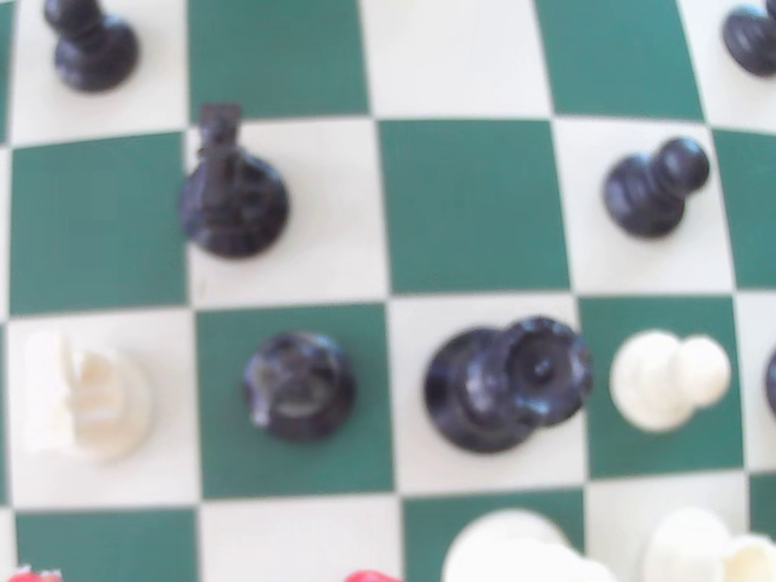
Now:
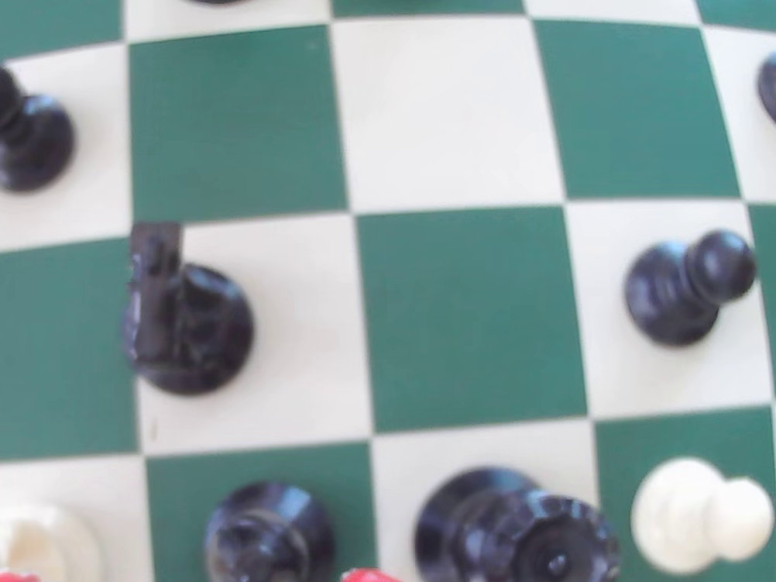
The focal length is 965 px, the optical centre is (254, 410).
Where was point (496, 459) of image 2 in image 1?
[493, 322]
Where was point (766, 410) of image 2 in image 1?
[728, 298]
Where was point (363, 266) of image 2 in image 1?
[383, 161]
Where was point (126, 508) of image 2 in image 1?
[176, 353]
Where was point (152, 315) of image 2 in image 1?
[216, 174]
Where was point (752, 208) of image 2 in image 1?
[715, 131]
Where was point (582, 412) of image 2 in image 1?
[567, 288]
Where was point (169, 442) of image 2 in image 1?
[215, 298]
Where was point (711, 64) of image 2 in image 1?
[681, 13]
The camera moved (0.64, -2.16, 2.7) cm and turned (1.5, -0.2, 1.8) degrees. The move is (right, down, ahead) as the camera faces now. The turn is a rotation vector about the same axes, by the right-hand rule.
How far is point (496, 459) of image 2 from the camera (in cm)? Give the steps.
Match in image 1: (493, 322)
Lens distortion: too large to triangulate
Estimated depth: about 15.2 cm
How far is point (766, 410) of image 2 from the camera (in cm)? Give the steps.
Match in image 1: (728, 298)
Lens distortion: too large to triangulate
Estimated depth: about 14.9 cm
